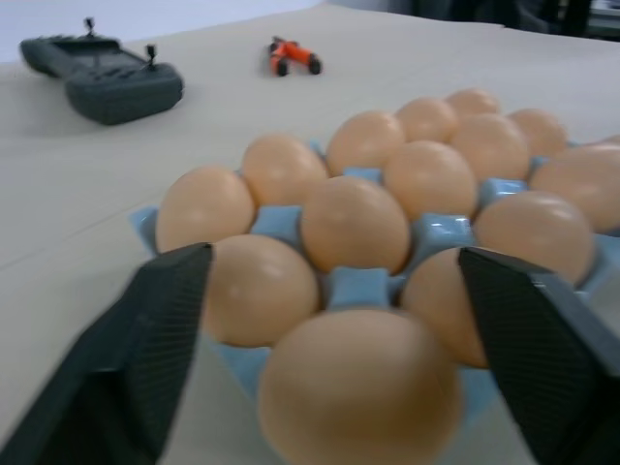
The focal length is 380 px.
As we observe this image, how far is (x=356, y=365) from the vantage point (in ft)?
0.263

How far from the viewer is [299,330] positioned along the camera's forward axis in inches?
3.71

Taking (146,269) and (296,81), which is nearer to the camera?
(146,269)

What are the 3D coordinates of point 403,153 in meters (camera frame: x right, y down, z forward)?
(0.039, -0.034, 0.159)

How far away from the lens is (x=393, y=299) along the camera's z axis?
122mm

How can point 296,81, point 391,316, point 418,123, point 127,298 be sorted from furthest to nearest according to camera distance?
1. point 296,81
2. point 418,123
3. point 391,316
4. point 127,298

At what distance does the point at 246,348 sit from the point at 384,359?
44 mm

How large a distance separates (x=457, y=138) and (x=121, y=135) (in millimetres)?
258

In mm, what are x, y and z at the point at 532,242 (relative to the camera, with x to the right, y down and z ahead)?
(69, 3, 117)

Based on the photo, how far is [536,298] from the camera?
7.0 cm

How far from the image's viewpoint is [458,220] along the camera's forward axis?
5.54 inches

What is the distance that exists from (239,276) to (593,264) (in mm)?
127

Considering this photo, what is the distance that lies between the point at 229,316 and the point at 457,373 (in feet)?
0.197

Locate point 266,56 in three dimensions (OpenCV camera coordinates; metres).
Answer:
(-0.055, -0.231, 0.494)

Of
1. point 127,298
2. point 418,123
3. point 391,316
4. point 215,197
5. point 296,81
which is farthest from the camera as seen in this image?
point 296,81

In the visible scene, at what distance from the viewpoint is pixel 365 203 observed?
0.126 meters

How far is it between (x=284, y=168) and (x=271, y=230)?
1.12 inches

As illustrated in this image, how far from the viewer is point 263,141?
0.160 meters

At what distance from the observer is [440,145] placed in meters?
0.159

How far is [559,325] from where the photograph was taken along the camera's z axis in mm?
65

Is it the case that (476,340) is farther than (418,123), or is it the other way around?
(418,123)

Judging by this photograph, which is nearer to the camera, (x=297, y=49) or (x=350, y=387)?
(x=350, y=387)

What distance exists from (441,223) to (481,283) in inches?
2.02
